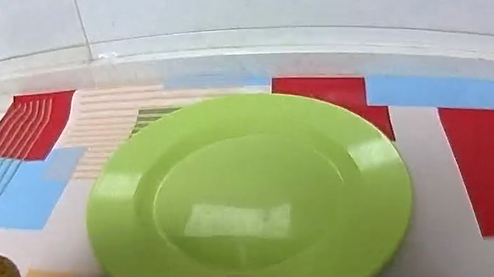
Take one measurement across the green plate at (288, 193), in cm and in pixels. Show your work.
Actual size ≈ 21.5 cm
Edges: (89, 196), (411, 205)
Size in the image = √((411 - 89)² + (205 - 196)²) = 322 px
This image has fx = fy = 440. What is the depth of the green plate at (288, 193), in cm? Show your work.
Depth = focal length · actual size / size in the image = 440 · 21.5 / 322 = 29.4 cm
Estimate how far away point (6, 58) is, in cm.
43.8
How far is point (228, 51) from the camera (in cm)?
39.3
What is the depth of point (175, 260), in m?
0.264
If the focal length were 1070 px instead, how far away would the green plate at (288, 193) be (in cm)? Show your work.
Depth = focal length · actual size / size in the image = 1070 · 21.5 / 322 = 71.4 cm
